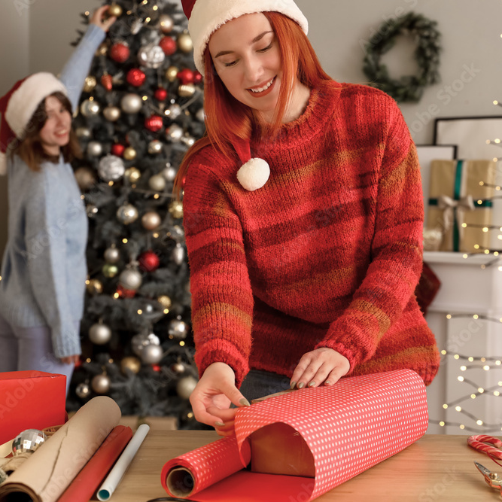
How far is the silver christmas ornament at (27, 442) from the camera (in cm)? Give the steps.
Edge pixels: (12, 444), (47, 437)
Real span ≈ 4.3 cm
Apparent span = √((47 − 12)² + (444 − 437)²) = 36 px
Focal length ≈ 600 px
Depth = focal length × real span ÷ apparent span = 600 × 4.3 ÷ 36 = 71.7 cm
